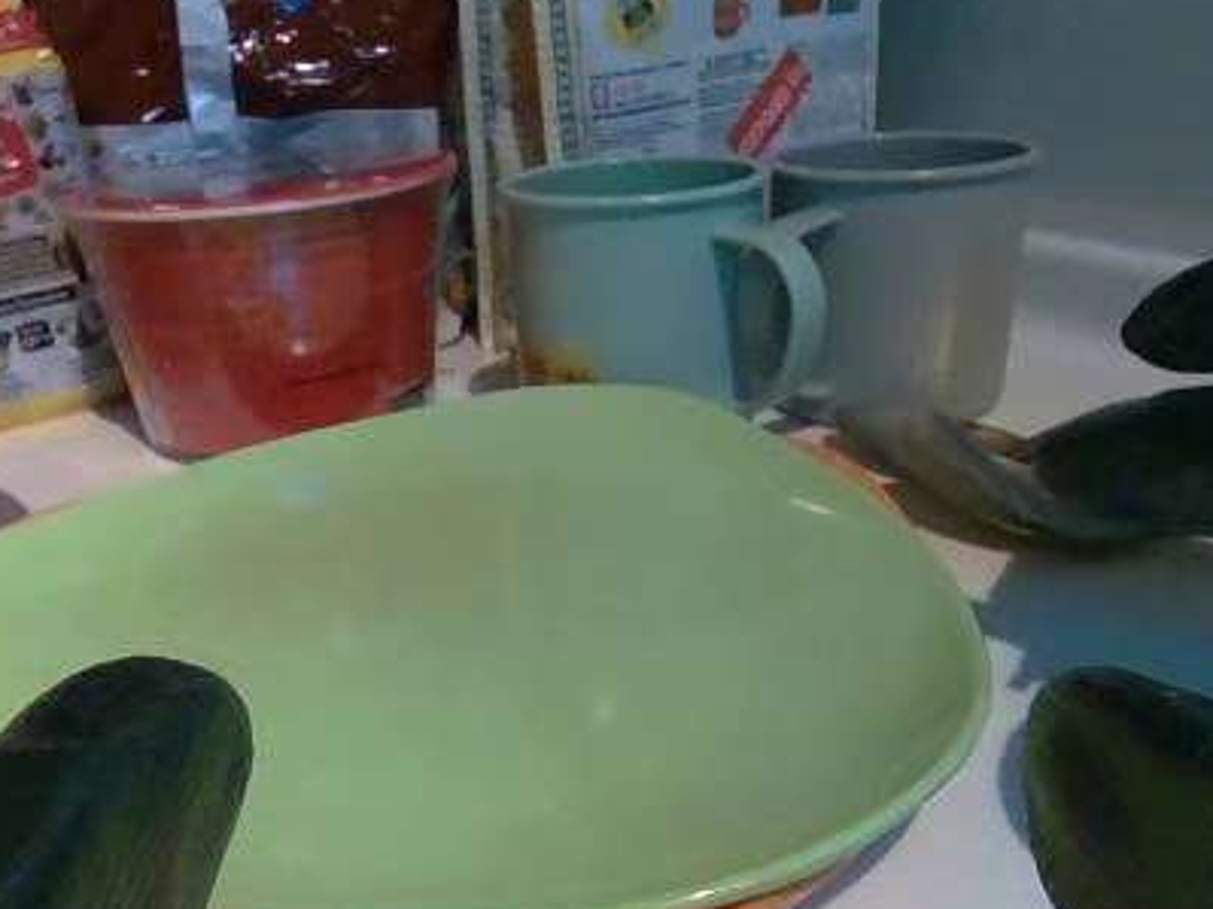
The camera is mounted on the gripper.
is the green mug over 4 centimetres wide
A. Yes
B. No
A
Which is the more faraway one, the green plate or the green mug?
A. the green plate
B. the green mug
B
